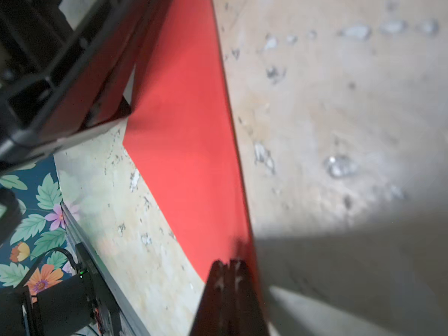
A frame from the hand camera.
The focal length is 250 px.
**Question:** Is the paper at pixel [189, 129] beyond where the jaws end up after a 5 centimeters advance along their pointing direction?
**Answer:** No

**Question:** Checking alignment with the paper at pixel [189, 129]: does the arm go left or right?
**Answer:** left

